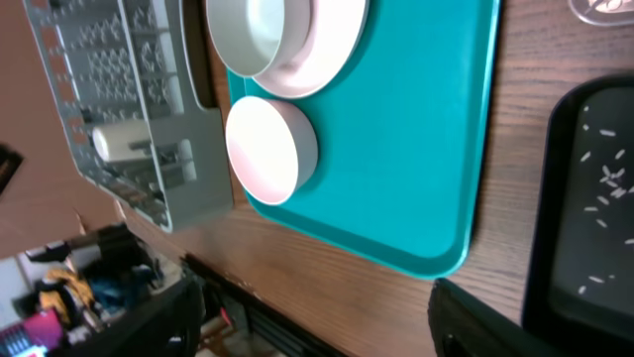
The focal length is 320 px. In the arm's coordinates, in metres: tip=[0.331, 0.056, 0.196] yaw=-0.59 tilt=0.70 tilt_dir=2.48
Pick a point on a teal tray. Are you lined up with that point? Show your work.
Teal tray: at (383, 202)
Going straight down, the gripper lands at: (492, 147)
Error right in the picture ≈ -0.084 m
Error up in the picture ≈ -0.073 m
Picture right, in the arm's axes = (cos(yaw), sin(yaw)) = (cos(-0.59), sin(-0.59)) = (0.831, -0.556)
Picture up, in the arm's axes = (-sin(yaw), cos(yaw)) = (0.556, 0.831)
Move = error right × picture right + error up × picture up = -0.084 × (0.831, -0.556) + (-0.073) × (0.556, 0.831) = (-0.110, -0.014) m
New position = tip + move = (0.331, 0.056) + (-0.110, -0.014) = (0.221, 0.042) m
Length of the move = √((-0.110)² + (-0.014)²) = 0.111 m
Lined up (within 0.02 m)? 0.111 ≥ 0.02, so no
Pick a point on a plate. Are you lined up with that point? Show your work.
Plate: at (295, 79)
Going straight down, the gripper lands at: (492, 147)
Error right in the picture ≈ -0.188 m
Error up in the picture ≈ 0.038 m
Picture right, in the arm's axes = (cos(yaw), sin(yaw)) = (cos(-0.59), sin(-0.59)) = (0.831, -0.556)
Picture up, in the arm's axes = (-sin(yaw), cos(yaw)) = (0.556, 0.831)
Move = error right × picture right + error up × picture up = -0.188 × (0.831, -0.556) + 0.038 × (0.556, 0.831) = (-0.135, 0.136) m
New position = tip + move = (0.331, 0.056) + (-0.135, 0.136) = (0.196, 0.192) m
Length of the move = √((-0.135)² + 0.136²) = 0.192 m
Lined up (within 0.02 m)? 0.192 ≥ 0.02, so no
